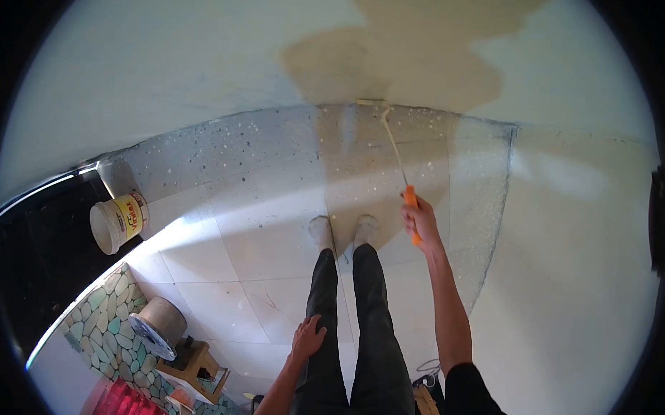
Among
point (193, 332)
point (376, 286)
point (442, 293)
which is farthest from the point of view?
point (193, 332)

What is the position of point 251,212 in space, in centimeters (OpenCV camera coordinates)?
(-40.2, 2.4, 104.4)

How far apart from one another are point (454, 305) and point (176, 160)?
1.343 metres

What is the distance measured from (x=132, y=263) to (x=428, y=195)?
7.002ft

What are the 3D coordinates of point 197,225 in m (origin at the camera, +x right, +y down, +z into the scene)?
(-0.759, 0.091, 1.074)

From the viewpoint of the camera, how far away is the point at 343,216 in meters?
1.022

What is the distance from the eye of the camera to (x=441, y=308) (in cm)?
38.1

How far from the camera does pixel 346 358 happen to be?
21.84 inches

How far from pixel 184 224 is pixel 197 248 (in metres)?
0.167

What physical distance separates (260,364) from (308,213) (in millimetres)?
1451

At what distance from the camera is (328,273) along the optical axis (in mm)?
875

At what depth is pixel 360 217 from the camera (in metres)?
1.018

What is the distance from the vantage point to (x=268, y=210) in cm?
102.9

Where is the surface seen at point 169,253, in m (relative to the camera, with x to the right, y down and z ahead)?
(-1.100, 0.294, 1.157)

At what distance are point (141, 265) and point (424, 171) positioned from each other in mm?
2022

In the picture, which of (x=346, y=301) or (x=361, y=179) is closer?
(x=346, y=301)

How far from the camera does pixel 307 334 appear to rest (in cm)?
51.3

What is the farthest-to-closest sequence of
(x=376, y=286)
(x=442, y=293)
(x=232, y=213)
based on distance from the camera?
(x=232, y=213) > (x=376, y=286) > (x=442, y=293)

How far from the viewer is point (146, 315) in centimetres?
100.0

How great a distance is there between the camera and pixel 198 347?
52.92 inches

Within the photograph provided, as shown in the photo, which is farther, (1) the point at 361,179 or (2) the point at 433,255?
(1) the point at 361,179

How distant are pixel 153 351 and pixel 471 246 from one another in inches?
97.43

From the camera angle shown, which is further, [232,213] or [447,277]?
[232,213]
